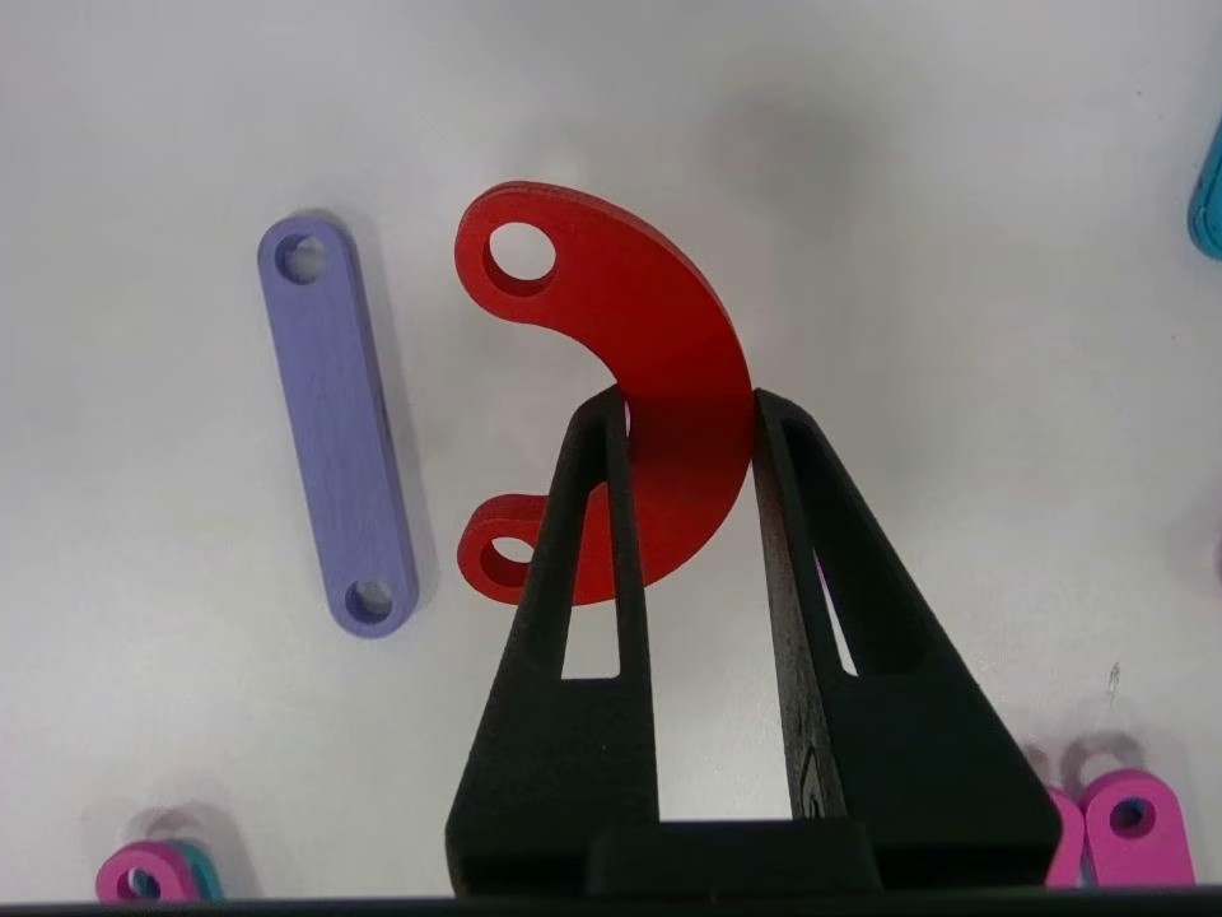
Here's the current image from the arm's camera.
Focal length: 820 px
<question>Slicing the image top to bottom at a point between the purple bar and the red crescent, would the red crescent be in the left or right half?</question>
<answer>right</answer>
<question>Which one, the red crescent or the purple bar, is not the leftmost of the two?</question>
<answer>the red crescent</answer>
